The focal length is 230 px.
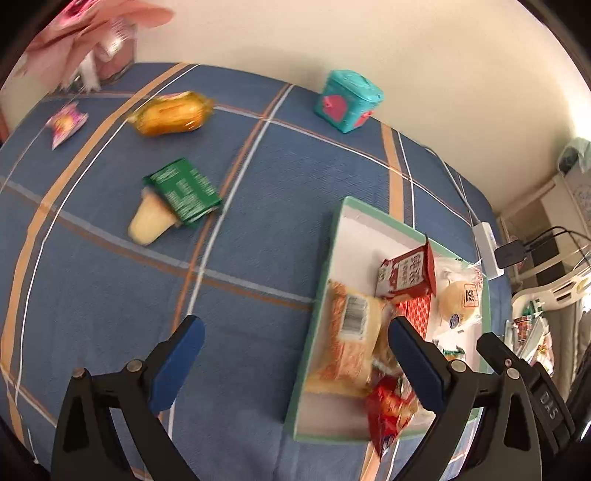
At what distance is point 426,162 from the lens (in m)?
0.38

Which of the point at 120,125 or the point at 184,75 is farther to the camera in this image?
the point at 184,75

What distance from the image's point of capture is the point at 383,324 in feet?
0.57

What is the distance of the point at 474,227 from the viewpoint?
0.35m

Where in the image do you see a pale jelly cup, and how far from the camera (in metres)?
(151, 222), 0.154 metres

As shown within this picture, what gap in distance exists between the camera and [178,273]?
0.580ft

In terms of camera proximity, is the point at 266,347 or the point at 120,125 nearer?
the point at 266,347

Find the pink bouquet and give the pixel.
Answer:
(92, 44)

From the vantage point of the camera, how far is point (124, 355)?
0.443 feet

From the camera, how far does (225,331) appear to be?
173mm

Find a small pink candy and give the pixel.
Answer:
(66, 123)

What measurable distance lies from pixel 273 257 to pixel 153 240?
11.1 cm

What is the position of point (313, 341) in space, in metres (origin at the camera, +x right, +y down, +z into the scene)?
(0.014, 0.066, 0.164)

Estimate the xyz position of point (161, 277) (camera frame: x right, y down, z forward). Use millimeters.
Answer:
(-114, 20, 170)

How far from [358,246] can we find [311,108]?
0.25 metres

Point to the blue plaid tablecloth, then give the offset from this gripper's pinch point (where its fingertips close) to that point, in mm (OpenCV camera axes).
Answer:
(258, 229), offset (-34, -58, 84)

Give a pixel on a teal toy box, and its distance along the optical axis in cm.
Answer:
(347, 101), 26.9 cm

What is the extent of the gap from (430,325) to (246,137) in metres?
0.33

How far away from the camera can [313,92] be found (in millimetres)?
350

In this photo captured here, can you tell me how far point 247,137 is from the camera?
0.25 m

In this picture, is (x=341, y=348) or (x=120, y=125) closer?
(x=341, y=348)

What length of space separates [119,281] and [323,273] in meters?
0.19

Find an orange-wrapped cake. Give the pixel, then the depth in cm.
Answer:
(171,113), 19.0 cm
